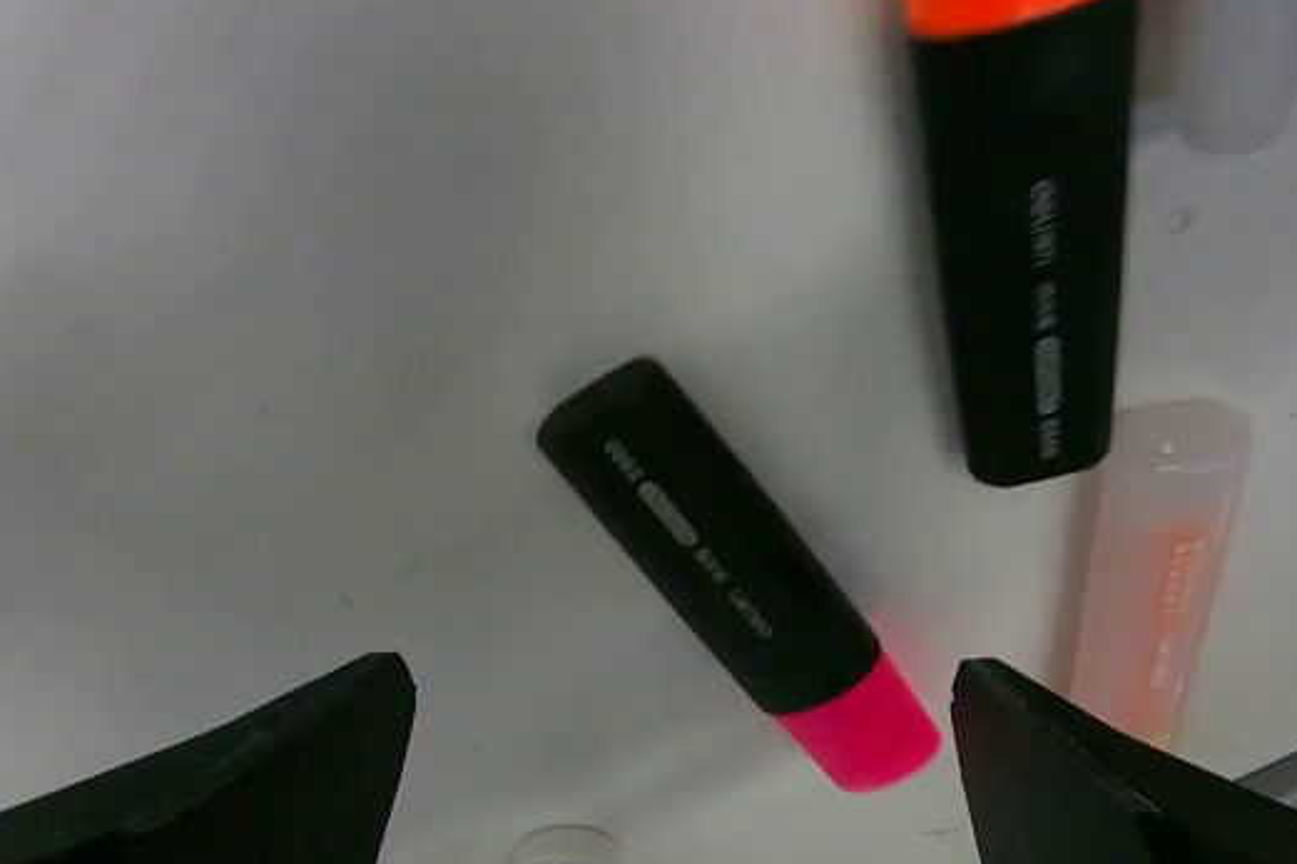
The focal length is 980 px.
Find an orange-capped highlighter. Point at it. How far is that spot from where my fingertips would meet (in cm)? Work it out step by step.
Where the fingertips would meet: pixel (680, 673), depth ~ 14.9 cm
Orange-capped highlighter: pixel (1024, 41), depth ~ 10.9 cm
Ahead = object depth - fingertip depth = 10.9 - 14.9 = -4.0 cm
Right of the fingertips ~ 4.1 cm
Down from the fingertips ~ -7.6 cm
Total distance = sqrt(ahead**2 + right**2 + down**2) = sqrt((-4.0)**2 + 4.1**2 + (-7.6)**2) = 9.5 cm
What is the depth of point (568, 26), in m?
0.121
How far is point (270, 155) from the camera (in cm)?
12.9
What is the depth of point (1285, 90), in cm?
11.9
